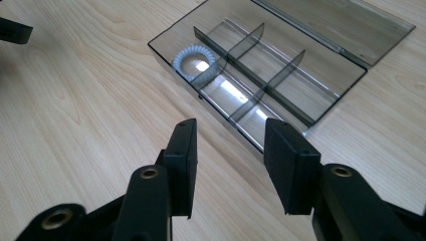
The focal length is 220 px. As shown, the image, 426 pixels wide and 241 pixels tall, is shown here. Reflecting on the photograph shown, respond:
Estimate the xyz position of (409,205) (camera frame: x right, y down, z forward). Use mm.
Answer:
(171, 74, 189)

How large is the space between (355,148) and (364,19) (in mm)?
175

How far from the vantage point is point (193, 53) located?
277 mm

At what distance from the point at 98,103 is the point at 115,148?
6.8cm

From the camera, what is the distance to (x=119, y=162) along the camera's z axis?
237 mm

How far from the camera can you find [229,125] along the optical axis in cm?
21.8

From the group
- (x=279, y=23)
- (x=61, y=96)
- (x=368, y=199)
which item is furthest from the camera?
(x=61, y=96)

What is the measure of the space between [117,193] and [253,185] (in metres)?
0.14

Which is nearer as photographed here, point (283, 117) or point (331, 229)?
point (331, 229)

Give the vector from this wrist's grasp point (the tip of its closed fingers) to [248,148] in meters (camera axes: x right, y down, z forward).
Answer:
(0.028, 0.023, 0.111)

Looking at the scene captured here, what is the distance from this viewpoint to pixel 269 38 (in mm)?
274

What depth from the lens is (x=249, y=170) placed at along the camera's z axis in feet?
0.71

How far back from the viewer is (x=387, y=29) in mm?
263

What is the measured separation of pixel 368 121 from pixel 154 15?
305mm

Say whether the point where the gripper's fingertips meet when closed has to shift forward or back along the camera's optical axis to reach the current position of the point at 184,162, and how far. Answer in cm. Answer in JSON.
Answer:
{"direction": "back", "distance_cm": 3.9}

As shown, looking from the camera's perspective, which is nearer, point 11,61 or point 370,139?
point 370,139

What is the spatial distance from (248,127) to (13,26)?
28.2 cm

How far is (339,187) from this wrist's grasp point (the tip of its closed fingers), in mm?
59

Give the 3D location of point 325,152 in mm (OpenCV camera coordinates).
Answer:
(112, 32, 215)

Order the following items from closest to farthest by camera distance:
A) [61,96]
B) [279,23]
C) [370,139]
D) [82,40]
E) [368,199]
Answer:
1. [368,199]
2. [370,139]
3. [279,23]
4. [61,96]
5. [82,40]

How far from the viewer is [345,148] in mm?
214

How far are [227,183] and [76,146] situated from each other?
0.18m

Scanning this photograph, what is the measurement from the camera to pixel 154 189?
62 mm

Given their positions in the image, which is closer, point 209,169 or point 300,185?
point 300,185

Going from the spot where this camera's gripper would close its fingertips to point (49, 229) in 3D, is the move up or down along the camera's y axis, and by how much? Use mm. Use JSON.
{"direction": "down", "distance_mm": 20}

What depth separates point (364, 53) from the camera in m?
0.25

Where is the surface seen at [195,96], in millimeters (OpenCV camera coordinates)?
(-19, -26, 240)
